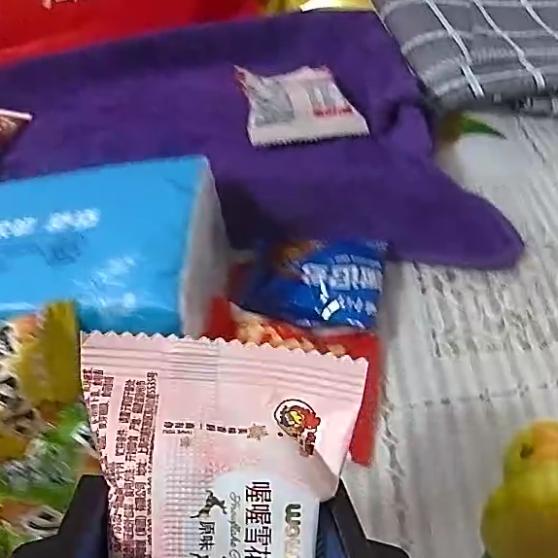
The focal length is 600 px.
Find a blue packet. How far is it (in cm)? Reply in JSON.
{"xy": [298, 282], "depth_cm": 24.0}
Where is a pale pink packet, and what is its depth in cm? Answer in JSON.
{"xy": [224, 444], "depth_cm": 10.4}
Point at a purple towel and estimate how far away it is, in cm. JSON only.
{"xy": [163, 93], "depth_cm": 39.8}
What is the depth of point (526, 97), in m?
0.306
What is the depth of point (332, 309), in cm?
23.1
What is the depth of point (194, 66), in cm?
40.7
